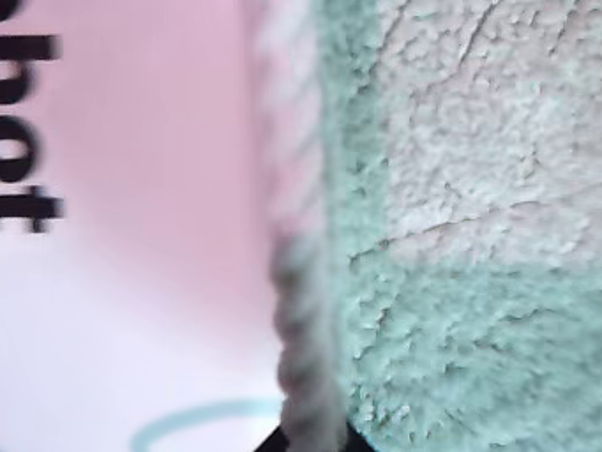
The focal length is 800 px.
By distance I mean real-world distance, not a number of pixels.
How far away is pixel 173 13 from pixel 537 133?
8.0 cm

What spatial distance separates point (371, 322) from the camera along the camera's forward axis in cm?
16.7

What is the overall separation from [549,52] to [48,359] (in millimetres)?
130

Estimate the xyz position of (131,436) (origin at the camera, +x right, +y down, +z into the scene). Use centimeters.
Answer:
(-4.0, 5.0, 18.7)

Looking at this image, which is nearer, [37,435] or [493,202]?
[493,202]

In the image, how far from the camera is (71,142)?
0.18 meters

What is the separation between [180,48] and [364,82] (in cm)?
4.0

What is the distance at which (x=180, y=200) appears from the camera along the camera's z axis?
0.18 m

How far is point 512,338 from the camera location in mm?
169

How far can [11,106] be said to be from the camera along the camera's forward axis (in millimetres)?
178

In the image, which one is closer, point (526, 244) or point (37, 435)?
point (526, 244)

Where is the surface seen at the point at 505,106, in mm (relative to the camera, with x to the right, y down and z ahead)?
(42, -24, 164)

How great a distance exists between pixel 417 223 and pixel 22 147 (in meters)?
0.09

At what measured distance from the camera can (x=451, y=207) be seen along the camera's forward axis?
16.8 cm

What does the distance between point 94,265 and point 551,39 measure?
0.358 feet

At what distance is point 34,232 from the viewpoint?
18.2 cm

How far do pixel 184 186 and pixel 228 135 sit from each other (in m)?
0.01

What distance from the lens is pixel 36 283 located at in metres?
0.18

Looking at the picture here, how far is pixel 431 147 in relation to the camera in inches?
6.57

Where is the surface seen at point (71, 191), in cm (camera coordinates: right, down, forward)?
(-5.1, -0.8, 17.9)
